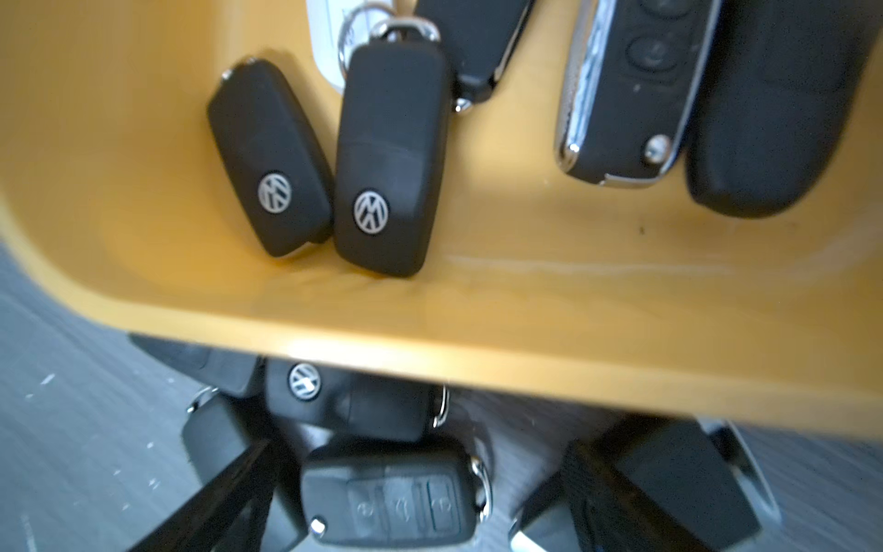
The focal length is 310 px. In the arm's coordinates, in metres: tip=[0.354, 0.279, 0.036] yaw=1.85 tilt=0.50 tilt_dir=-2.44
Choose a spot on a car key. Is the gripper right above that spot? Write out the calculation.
Car key: pixel (396, 497)
Spot straight below the gripper: (436, 440)
Error right in the picture ≈ -0.012 m
Error up in the picture ≈ -0.017 m
Picture right, in the arm's axes = (cos(yaw), sin(yaw)) = (cos(1.85), sin(1.85)) = (-0.276, 0.961)
Picture up, in the arm's axes = (-sin(yaw), cos(yaw)) = (-0.961, -0.276)
Move = error right × picture right + error up × picture up = -0.012 × (-0.276, 0.961) + (-0.017) × (-0.961, -0.276) = (0.020, -0.007) m
New position = tip + move = (0.354, 0.279) + (0.020, -0.007) = (0.374, 0.272) m
Length of the move = √(0.020² + (-0.007)²) = 0.021 m
Lined up (within 0.02 m)? 0.021 ≥ 0.02, so no
